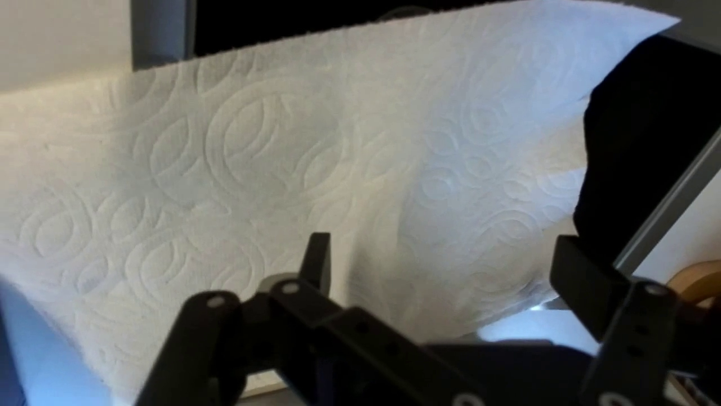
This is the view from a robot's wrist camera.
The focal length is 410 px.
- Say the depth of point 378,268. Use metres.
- The camera is 0.217 m from point 378,268.
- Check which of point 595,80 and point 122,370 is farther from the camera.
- Point 122,370 is the more distant one.
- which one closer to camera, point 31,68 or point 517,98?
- It's point 31,68.
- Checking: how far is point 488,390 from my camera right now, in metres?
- Roughly 0.080 m.
